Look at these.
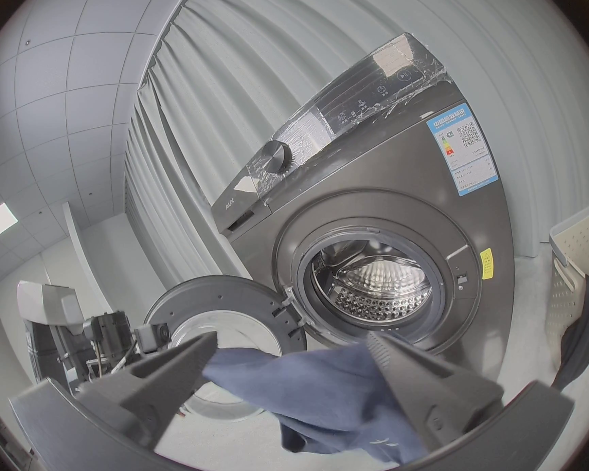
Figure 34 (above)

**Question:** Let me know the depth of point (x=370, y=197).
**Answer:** About 26.4cm from the camera.

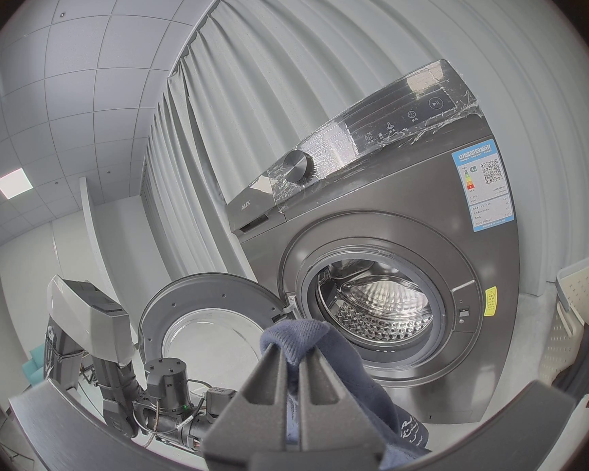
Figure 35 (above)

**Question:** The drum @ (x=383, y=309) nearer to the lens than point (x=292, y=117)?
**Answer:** Yep

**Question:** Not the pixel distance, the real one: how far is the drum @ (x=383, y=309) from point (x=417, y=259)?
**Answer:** My estimate is 41.2cm.

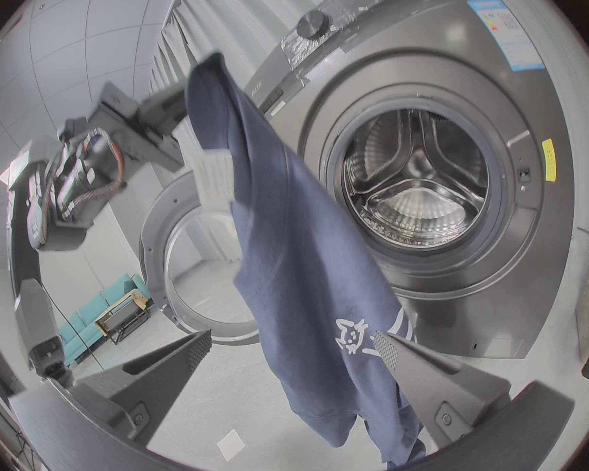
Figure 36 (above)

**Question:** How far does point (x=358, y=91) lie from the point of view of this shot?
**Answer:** Maybe 23.0cm.

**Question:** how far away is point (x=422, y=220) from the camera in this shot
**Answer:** Estimated at 49.7cm.

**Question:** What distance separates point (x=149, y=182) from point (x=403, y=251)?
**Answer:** About 465.3cm apart.

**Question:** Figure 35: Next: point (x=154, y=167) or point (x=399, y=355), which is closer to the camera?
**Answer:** That's point (x=399, y=355).

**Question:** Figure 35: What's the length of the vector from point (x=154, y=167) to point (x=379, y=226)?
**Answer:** It comes to 276.0cm.

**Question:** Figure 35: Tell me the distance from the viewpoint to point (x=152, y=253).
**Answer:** The camera is 311.5cm from point (x=152, y=253).

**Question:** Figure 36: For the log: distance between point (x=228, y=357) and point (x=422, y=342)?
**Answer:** Best guess: 82.4cm.

